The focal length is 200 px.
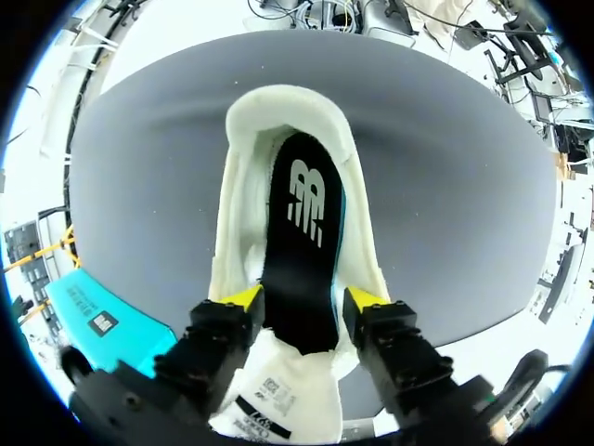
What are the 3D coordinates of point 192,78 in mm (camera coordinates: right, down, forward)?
(-127, -164, 158)

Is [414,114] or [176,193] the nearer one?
[414,114]

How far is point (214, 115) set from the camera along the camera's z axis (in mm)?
166

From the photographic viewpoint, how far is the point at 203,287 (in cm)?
20.2

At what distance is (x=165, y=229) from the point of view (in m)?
0.192

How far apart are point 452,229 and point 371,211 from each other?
10.6 cm

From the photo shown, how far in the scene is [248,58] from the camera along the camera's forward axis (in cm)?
15.2

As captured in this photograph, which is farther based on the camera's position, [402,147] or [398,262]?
[398,262]

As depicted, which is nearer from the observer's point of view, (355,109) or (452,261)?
(355,109)

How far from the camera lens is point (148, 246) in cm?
19.9

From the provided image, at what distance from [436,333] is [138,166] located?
0.470 metres

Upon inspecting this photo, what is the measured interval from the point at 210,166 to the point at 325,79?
14.3 centimetres

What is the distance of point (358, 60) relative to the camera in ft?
0.481

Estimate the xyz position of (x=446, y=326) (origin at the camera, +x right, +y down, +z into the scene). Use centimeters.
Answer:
(21.5, 15.9, 19.5)

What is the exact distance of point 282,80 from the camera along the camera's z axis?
0.512 ft

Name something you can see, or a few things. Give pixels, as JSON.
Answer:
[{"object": "white shoe", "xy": [288, 107]}, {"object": "tongue", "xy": [278, 394]}, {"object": "black insole", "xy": [302, 251]}]

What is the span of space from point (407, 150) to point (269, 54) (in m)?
0.174

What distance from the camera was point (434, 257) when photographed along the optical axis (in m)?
0.178
